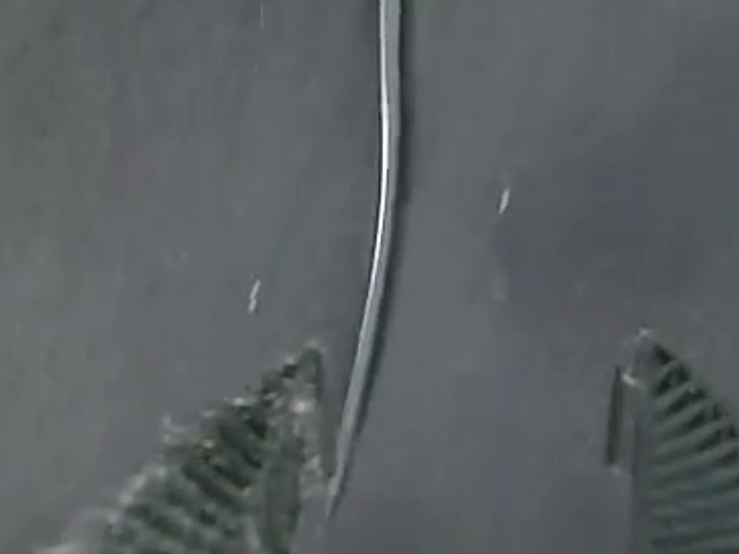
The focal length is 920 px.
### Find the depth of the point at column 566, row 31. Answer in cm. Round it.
19 cm

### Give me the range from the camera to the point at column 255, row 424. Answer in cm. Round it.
11 cm

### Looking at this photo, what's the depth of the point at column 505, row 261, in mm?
203 mm

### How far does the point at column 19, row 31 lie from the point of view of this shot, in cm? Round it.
18 cm

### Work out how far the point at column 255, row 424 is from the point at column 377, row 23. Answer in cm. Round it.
10 cm

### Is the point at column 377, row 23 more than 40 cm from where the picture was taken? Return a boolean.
false

